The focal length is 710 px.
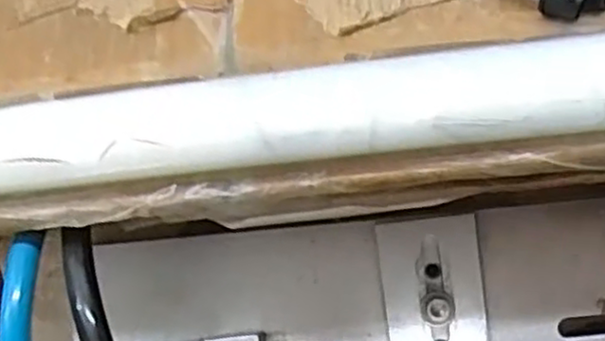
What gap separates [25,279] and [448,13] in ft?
0.48

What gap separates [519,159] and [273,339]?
0.12 metres

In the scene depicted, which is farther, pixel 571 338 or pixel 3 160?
pixel 571 338

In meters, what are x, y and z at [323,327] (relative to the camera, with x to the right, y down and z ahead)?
(0.008, 0.060, 0.266)

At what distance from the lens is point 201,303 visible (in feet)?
0.90

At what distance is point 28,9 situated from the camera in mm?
240

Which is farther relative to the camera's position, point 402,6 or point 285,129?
point 402,6

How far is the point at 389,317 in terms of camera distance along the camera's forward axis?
10.18 inches

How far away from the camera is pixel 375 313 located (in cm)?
26.2

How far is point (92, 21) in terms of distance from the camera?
23.5 cm

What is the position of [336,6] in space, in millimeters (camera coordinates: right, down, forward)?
(11, -49, 221)

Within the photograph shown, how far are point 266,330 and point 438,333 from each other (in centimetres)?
6.5

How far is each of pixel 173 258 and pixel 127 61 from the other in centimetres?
8.4

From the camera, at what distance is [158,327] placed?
0.28 meters

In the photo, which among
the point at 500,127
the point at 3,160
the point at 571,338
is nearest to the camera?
the point at 500,127

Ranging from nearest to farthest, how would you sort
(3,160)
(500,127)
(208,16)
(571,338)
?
(500,127) → (3,160) → (208,16) → (571,338)

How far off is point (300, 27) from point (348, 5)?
1.6cm

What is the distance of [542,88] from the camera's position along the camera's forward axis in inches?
7.10

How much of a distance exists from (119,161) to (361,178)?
2.52 inches

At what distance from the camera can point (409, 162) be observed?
19.1cm

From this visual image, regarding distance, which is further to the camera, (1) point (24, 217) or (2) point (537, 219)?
(2) point (537, 219)

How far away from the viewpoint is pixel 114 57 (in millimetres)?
227

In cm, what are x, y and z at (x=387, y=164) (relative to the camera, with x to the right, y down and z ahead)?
(2.3, -0.2, 19.3)
